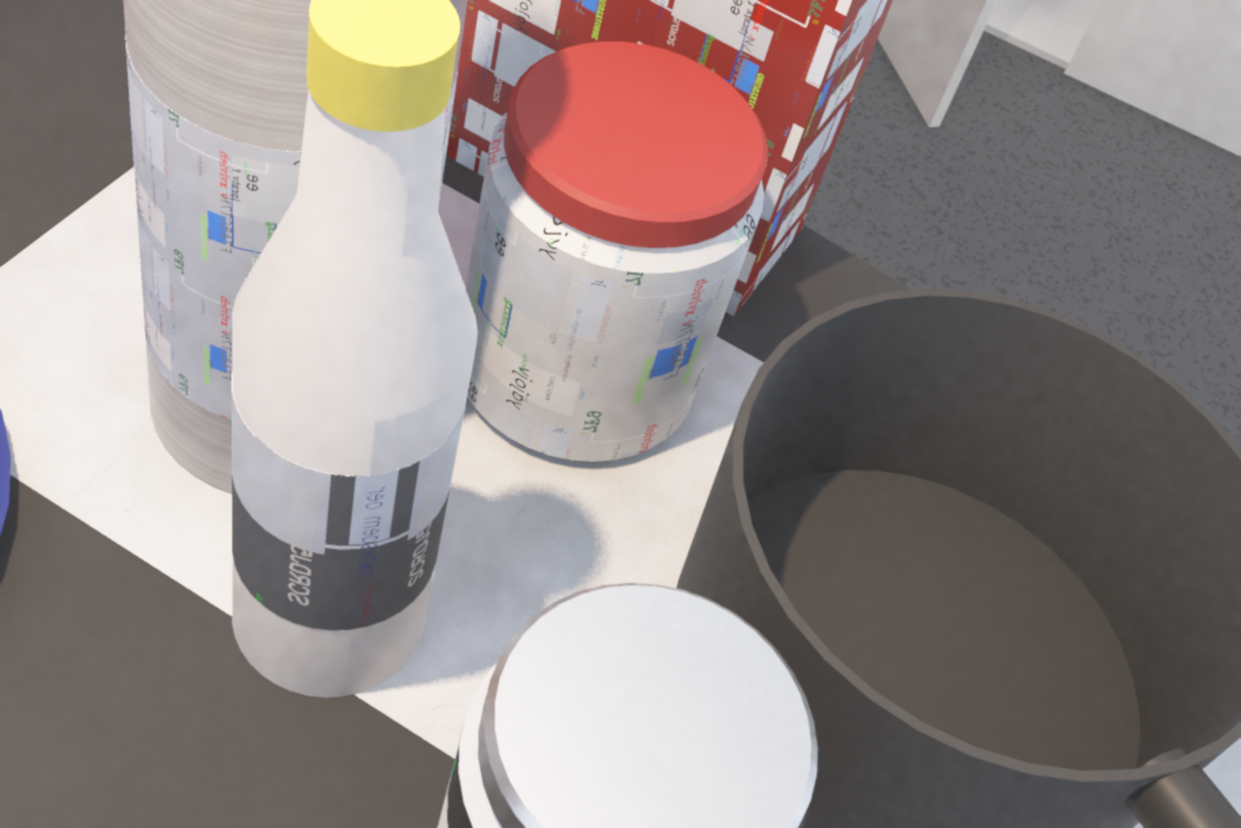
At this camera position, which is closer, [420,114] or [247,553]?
[420,114]

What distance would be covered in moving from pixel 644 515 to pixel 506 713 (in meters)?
0.222

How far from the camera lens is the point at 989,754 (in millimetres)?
390

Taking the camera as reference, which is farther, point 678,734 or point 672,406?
point 672,406

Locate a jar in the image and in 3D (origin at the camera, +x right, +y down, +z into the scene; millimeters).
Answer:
(609, 246), at (-3, -50, 462)

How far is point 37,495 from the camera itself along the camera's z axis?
493mm

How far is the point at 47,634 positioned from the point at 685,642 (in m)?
0.227

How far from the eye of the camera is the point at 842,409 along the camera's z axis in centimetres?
52.8

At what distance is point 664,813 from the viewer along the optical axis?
310mm

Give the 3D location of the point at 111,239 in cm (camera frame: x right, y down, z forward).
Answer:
(-18.7, -6.4, 56.5)

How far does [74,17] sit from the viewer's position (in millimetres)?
637

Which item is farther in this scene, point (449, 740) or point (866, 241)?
point (866, 241)

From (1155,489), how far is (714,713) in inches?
9.54

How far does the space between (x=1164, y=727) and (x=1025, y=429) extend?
0.108m

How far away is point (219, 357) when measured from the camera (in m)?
0.455

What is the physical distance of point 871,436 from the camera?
1.791 feet

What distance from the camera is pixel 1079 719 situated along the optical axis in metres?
0.512

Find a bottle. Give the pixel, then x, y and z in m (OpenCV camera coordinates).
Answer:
[351, 364], at (-0.062, -0.012, 0.356)

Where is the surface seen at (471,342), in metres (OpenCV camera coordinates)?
(-0.037, -0.018, 0.381)
